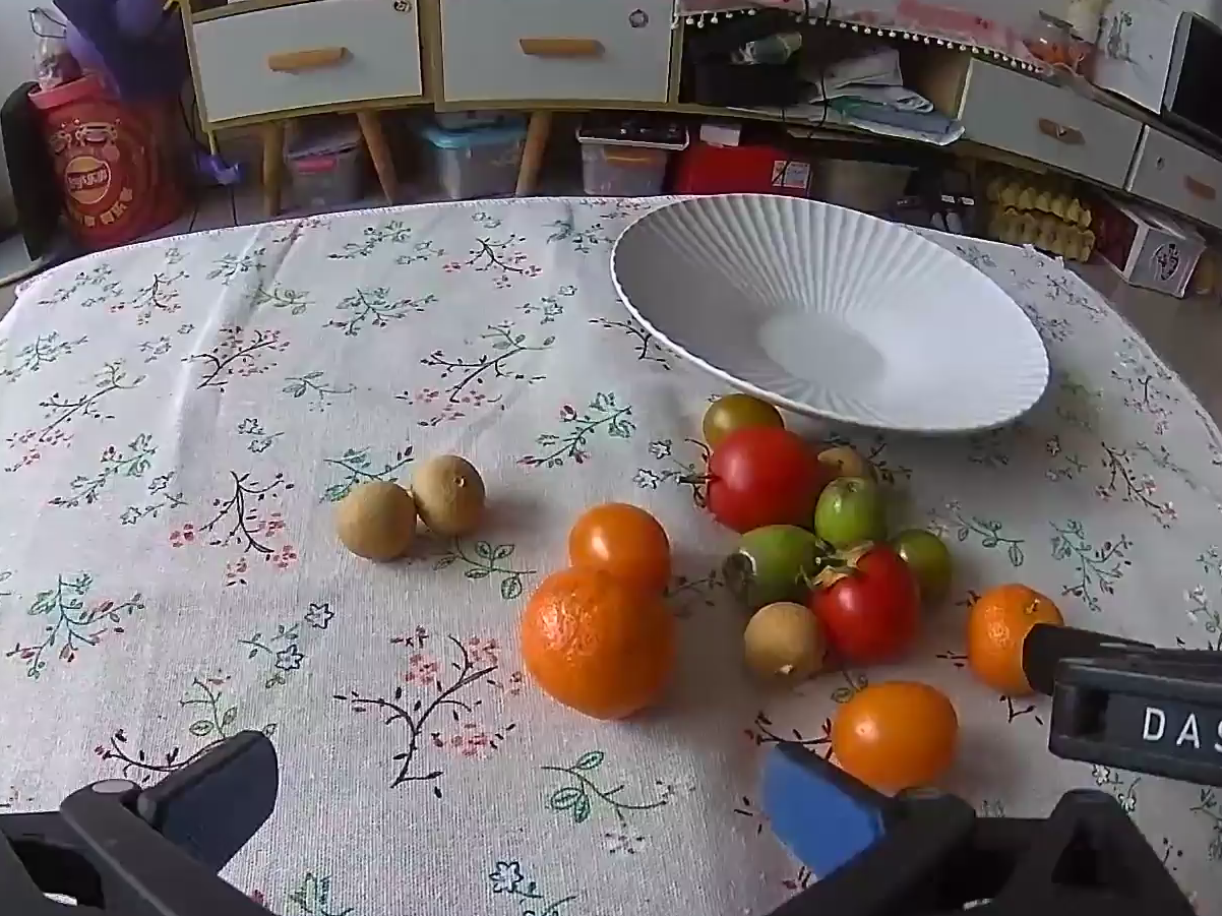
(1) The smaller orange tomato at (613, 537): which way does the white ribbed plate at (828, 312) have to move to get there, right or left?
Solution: Left.
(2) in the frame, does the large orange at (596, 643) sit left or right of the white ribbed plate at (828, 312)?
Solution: Left.
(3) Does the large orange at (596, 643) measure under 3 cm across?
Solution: No.
